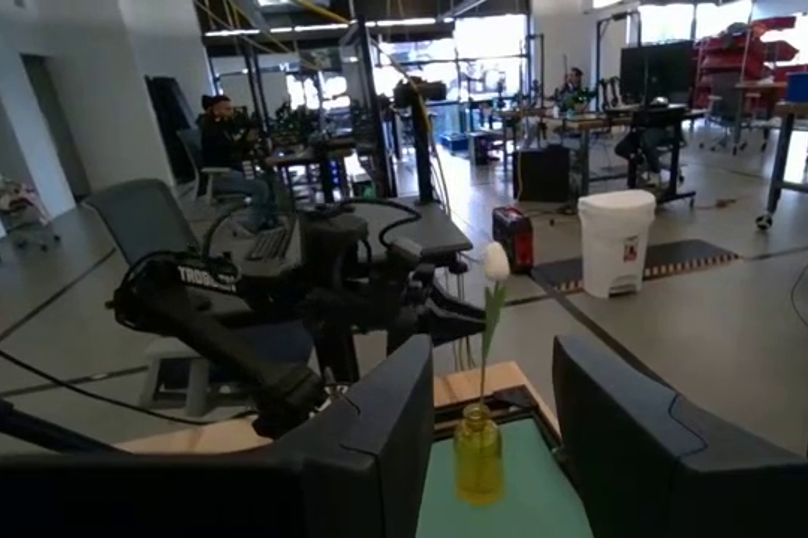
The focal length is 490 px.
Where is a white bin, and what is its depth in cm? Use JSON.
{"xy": [620, 244], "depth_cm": 293.2}
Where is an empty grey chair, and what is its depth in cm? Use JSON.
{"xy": [144, 224], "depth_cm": 151.2}
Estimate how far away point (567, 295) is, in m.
3.151
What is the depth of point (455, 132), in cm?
578.9
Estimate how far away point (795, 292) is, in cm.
295.1
